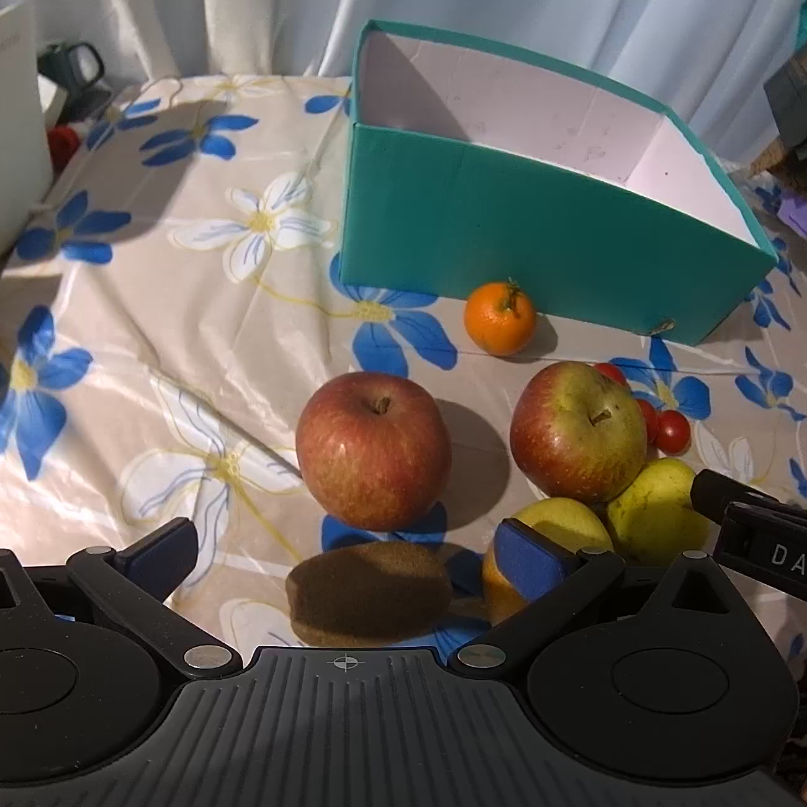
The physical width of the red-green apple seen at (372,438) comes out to 6.1 centimeters.
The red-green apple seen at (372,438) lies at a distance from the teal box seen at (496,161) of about 13.7 centimeters.
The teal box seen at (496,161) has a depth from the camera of 18.0 centimeters.
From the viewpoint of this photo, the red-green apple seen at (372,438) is 16.9 centimeters away.
